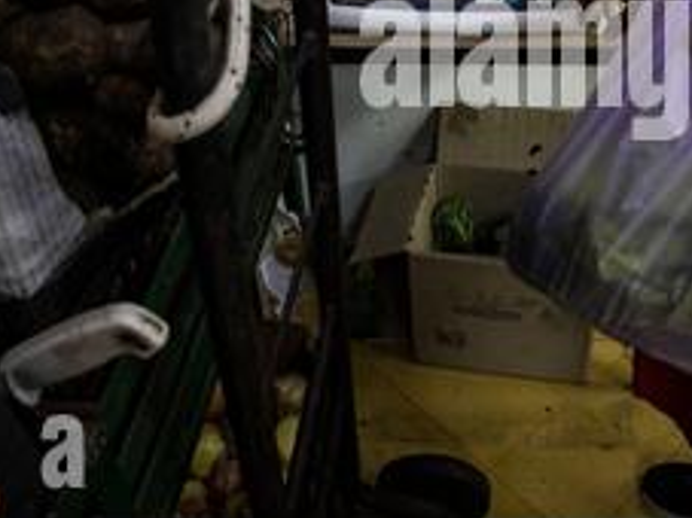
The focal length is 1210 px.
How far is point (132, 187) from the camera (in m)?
0.997
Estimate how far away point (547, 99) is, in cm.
207.8
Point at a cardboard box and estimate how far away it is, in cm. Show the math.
Position in the image: (467, 281)
Edge pixels: (449, 111), (498, 370)
Size in the image = sqrt((498 - 449)**2 + (370 - 111)**2) = 264 px
Physical size ~ 41.7 cm
Distance = focal length * physical size / size in the image = 1210 * 41.7 / 264 = 191.1 cm
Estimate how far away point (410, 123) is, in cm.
205.2
